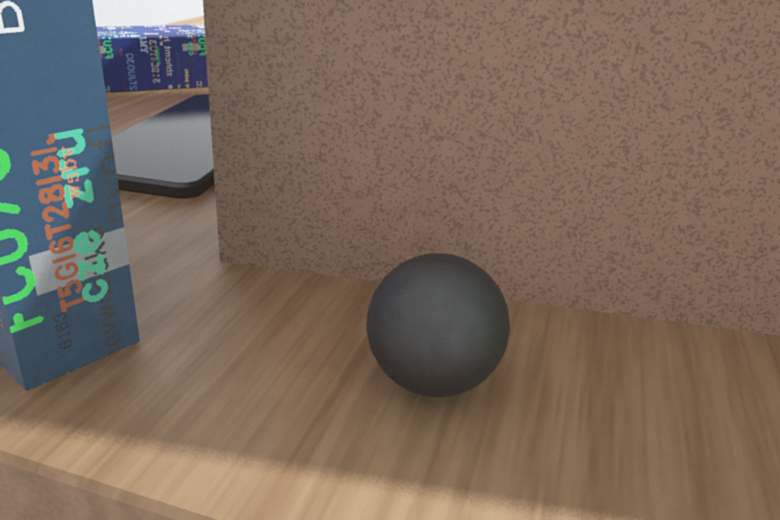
### Which is closer to where the photo was taken from, the ball near x=438, y=325 or pixel x=260, y=270?
The ball near x=438, y=325

### depth from camera for pixel x=752, y=483
Roughly is fine.
Approximately 7 inches

### Tell me how far into the scene pixel x=548, y=318 sits, measured from the camera. Roughly is fine.
Approximately 10 inches

### Please tell me the depth of pixel x=301, y=273 as seen from the camera. Roughly is fine.
Approximately 10 inches

### What's the 3D distance the ball near x=438, y=325 to pixel x=413, y=203? Roughly is fine.
Approximately 3 inches

